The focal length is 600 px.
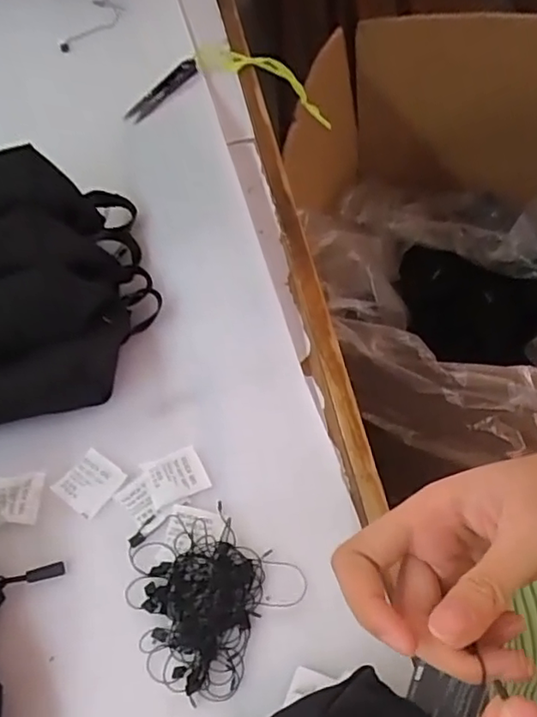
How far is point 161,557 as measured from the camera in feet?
1.347

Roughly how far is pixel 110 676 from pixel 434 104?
1.096 m

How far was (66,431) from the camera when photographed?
0.481 metres

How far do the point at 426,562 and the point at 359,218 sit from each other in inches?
34.28

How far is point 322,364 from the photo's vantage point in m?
0.487

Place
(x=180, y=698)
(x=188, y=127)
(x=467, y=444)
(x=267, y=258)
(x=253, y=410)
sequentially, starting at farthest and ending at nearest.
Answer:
1. (x=467, y=444)
2. (x=188, y=127)
3. (x=267, y=258)
4. (x=253, y=410)
5. (x=180, y=698)

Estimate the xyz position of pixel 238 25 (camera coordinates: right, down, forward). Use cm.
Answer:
(-2.0, -33.6, 73.4)

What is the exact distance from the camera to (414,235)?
3.372ft

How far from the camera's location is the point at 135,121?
25.50 inches

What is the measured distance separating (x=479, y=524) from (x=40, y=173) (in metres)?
0.445

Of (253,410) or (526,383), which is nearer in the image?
(253,410)

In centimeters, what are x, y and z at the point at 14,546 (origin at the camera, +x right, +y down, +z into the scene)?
(-17.1, 13.5, 43.7)

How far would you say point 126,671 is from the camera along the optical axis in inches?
14.74

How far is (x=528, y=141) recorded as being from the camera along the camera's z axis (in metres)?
1.312

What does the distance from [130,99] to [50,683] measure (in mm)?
610

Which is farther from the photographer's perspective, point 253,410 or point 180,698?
point 253,410

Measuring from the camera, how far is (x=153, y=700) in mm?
360

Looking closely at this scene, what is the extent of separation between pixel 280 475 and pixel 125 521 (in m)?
0.112

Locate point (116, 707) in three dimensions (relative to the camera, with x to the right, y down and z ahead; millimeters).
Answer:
(-94, 219, 363)

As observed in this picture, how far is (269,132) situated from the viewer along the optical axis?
2.142 ft

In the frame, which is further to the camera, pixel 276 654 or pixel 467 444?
pixel 467 444

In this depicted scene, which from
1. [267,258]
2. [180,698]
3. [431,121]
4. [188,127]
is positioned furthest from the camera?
[431,121]

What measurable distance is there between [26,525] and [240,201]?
32.5cm
